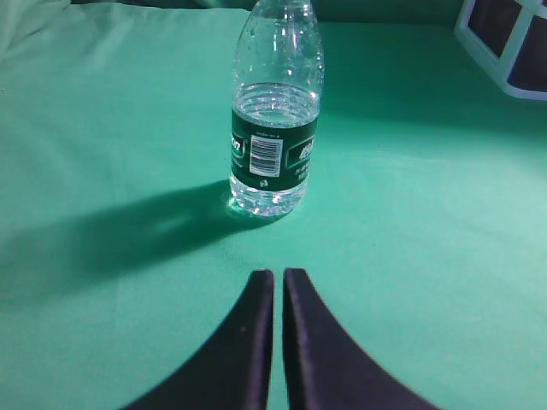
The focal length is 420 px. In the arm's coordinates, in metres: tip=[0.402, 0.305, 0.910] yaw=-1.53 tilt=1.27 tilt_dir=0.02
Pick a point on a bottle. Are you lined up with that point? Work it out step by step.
Bottle: pixel (278, 61)
Where the gripper would land if lowered vertically: below the image
Gap right in the image ~ -0.001 m
Gap up in the image ~ 0.164 m
Image right, in the arm's axes = (cos(yaw), sin(yaw)) = (cos(-1.53), sin(-1.53)) = (0.041, -0.999)
Image up, in the arm's axes = (-sin(yaw), cos(yaw)) = (0.999, 0.041)
Move = gap right * image right + gap up * image up = -0.001 * (0.041, -0.999) + 0.164 * (0.999, 0.041) = (0.164, 0.008) m
Target = tip + move = (0.402, 0.305) + (0.164, 0.008) = (0.566, 0.313) m
Length of the move = sqrt(0.164**2 + 0.008**2) = 0.164 m
Lined up (within 0.02 m)? 0.164 >= 0.02, so no
